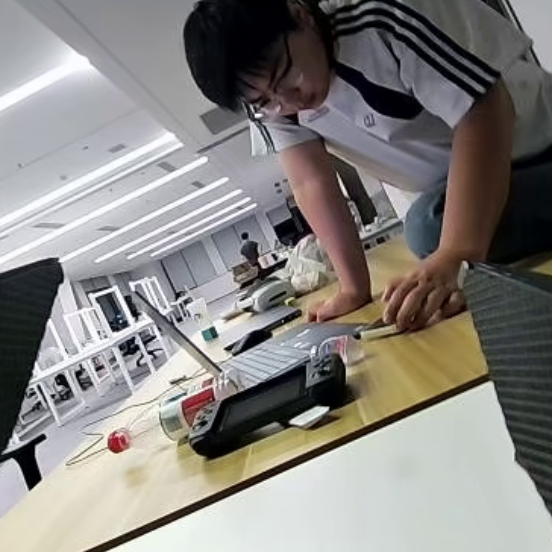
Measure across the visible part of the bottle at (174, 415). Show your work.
Physical span ~ 5.6 cm
Endpoints: (167, 399), (184, 436)
Apparent span = sqrt((184 - 167)**2 + (436 - 399)**2) = 41 px
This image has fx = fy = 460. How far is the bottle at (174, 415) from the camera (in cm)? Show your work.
Distance from the camera = focal length * physical span / apparent span = 460 * 5.6 / 41 = 62.8 cm
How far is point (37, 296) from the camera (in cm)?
8.2
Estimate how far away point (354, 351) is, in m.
0.65
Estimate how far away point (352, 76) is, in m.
0.85
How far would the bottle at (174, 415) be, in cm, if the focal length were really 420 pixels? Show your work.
Distance from the camera = focal length * physical span / apparent span = 420 * 5.6 / 41 = 57.4 cm
